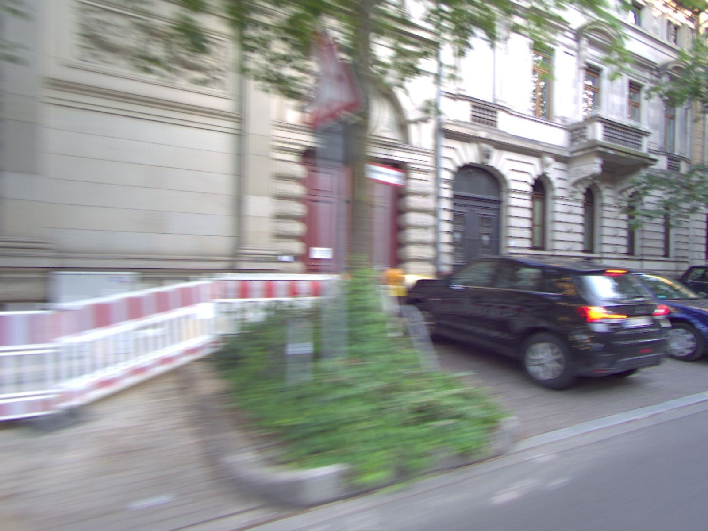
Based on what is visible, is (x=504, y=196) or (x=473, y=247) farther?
(x=473, y=247)

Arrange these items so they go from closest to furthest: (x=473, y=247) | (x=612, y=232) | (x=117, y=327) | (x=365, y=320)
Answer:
1. (x=365, y=320)
2. (x=117, y=327)
3. (x=473, y=247)
4. (x=612, y=232)

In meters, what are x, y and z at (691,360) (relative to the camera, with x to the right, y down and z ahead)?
(5.63, 1.53, 7.05)

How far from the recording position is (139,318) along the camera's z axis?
505 centimetres

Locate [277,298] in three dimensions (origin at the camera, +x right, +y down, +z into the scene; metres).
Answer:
(-1.19, 0.50, 6.82)

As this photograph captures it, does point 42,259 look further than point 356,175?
Yes

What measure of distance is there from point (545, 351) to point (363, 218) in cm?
300

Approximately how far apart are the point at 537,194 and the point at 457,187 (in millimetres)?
3550

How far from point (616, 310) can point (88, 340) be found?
5.91 meters

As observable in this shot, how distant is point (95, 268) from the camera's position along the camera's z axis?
782cm

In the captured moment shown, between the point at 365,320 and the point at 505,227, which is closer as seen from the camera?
the point at 365,320

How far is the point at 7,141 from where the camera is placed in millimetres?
7139

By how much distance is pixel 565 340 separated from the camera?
16.9ft

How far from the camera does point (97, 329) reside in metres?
4.56

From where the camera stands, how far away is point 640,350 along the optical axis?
544 centimetres

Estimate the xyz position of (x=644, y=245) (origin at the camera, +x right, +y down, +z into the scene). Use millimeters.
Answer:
(11263, -736, 16456)

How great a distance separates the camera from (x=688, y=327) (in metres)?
7.04

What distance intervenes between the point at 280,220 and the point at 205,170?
1762 mm

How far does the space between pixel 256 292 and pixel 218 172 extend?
11.1 ft

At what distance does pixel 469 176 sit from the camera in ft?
46.9

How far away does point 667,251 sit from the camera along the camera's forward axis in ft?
57.3

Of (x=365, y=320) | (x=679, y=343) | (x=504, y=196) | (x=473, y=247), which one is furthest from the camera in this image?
(x=473, y=247)

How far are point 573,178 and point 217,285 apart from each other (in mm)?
11887
